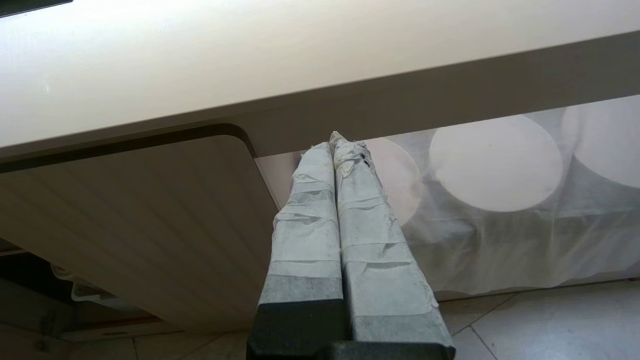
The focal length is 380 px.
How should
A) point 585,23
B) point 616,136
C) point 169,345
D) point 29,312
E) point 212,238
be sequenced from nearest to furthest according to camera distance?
point 585,23 → point 212,238 → point 616,136 → point 29,312 → point 169,345

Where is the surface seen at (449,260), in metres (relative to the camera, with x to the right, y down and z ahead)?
(0.257, 0.159, 0.763)

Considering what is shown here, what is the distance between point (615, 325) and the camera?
994 millimetres

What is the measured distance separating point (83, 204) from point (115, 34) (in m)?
0.215

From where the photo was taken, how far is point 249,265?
26.59 inches

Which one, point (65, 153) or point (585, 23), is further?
point (65, 153)

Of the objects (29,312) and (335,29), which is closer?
(335,29)

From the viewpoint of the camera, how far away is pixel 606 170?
712mm

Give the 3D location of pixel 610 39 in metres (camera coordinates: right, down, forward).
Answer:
(0.252, -0.122, 0.331)

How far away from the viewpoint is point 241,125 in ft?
1.255

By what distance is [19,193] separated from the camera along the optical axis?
1.377 ft

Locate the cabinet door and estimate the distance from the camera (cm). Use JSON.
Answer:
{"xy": [129, 224], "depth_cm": 50.6}

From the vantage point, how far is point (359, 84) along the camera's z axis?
34.1 centimetres

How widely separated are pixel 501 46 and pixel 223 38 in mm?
278

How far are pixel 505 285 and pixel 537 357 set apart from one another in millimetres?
237

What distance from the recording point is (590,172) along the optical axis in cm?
71.4

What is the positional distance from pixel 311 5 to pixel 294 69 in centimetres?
10.4

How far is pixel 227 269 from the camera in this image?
682 millimetres
